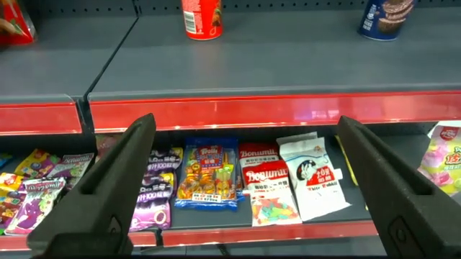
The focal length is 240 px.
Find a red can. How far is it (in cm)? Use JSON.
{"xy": [200, 32], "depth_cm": 40.1}
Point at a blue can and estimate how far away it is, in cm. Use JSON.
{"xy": [386, 14], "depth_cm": 37.1}
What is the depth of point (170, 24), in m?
0.471
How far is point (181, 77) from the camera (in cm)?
32.4
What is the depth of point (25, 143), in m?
0.789
